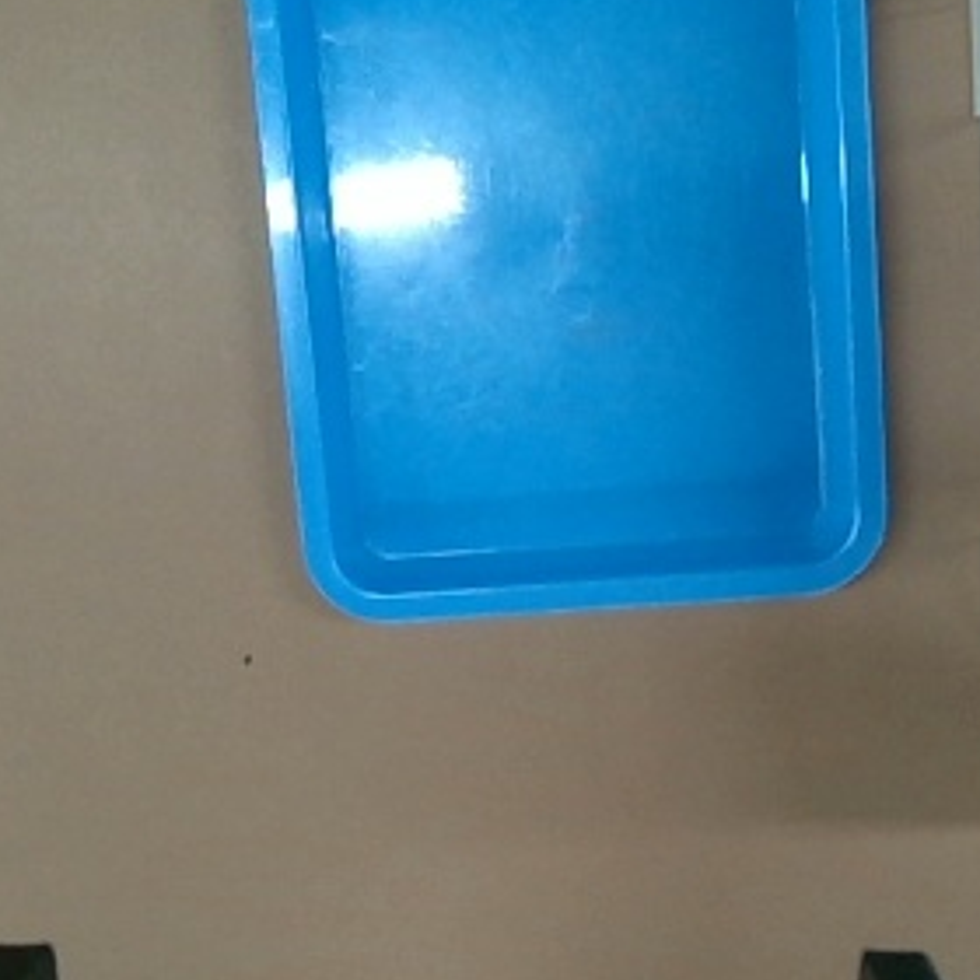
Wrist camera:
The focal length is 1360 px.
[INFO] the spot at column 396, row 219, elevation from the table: 0.0 in.
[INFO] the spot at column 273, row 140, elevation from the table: 1.0 in.
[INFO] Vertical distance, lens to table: 25.0 in.
